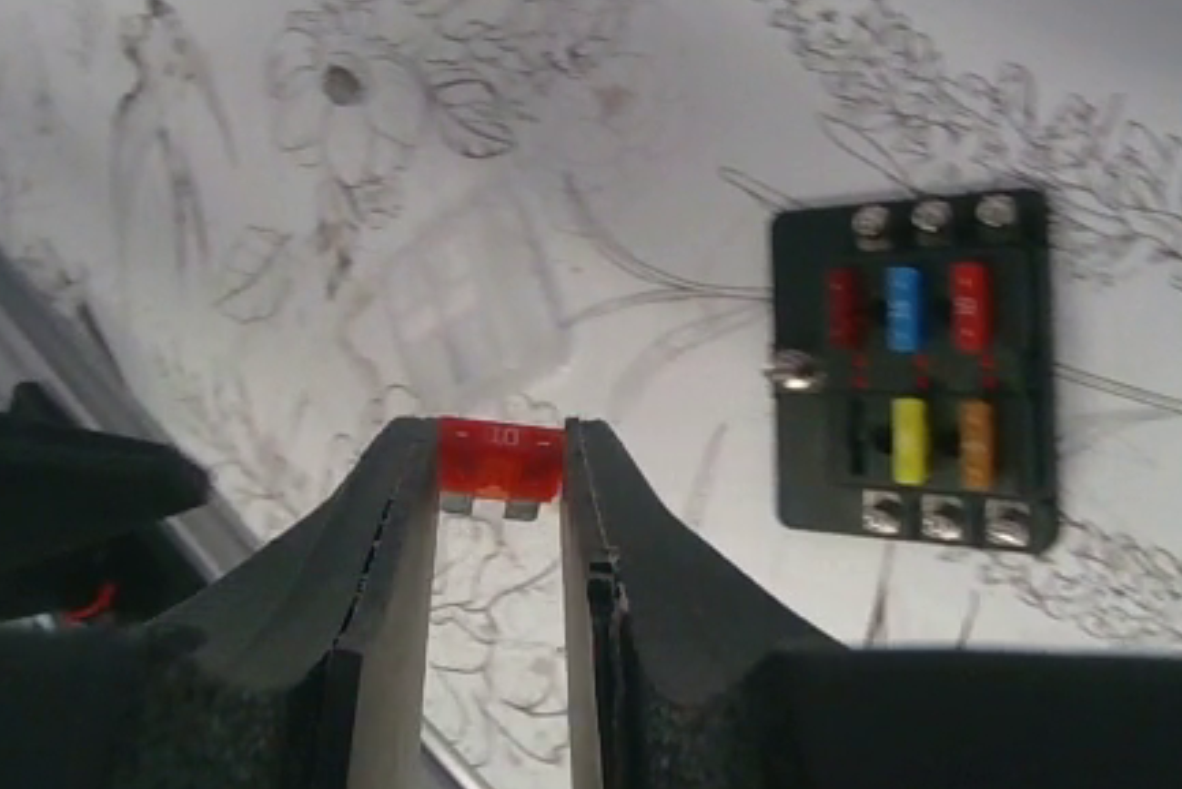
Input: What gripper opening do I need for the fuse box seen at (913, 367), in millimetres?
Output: Maybe 70 millimetres.
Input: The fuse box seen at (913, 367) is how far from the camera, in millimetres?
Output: About 249 millimetres.
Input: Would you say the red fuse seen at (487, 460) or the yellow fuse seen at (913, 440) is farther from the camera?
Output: The more distant is the yellow fuse.
